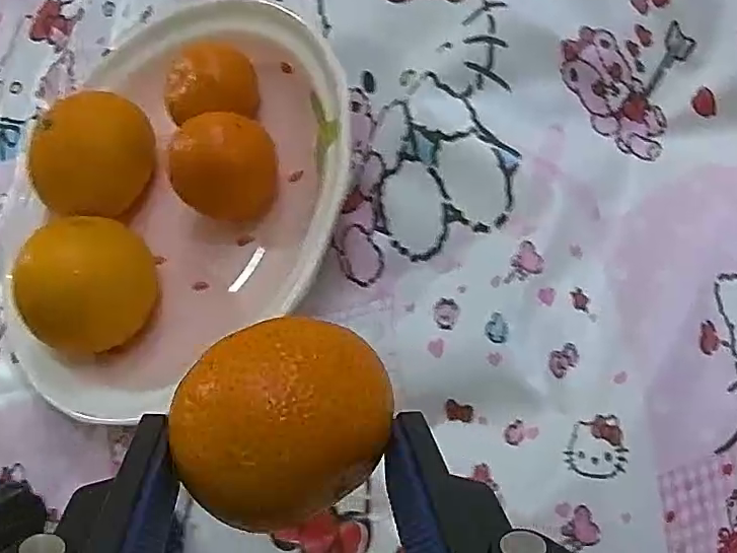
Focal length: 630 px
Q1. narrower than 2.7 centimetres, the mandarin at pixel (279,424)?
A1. No.

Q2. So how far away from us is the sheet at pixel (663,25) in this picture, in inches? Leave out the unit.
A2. 6.9

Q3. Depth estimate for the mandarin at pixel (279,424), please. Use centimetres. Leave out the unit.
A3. 10.5

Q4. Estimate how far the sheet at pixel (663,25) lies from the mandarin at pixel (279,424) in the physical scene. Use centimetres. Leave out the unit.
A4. 18.6

